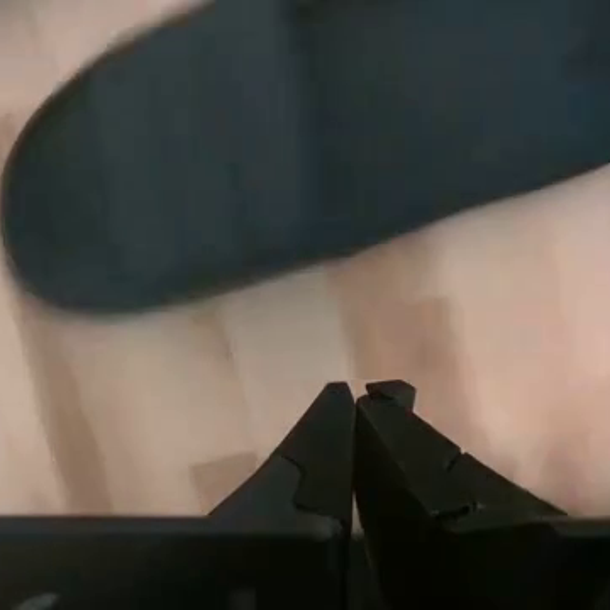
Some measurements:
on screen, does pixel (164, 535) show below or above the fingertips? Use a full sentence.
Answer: In the shot, pixel (164, 535) is below the fingertips.
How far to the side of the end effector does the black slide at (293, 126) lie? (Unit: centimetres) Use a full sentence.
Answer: The lateral offset of the black slide at (293, 126) from the gripper fingertips is 1.2 cm to the left.
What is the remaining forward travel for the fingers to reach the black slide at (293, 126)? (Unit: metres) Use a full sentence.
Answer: Measured along the approach axis, the fingertips are short of the black slide at (293, 126) by 0.108 m.
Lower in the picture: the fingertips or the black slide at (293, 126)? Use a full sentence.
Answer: In the picture, the fingertips appear lower than the black slide at (293, 126).
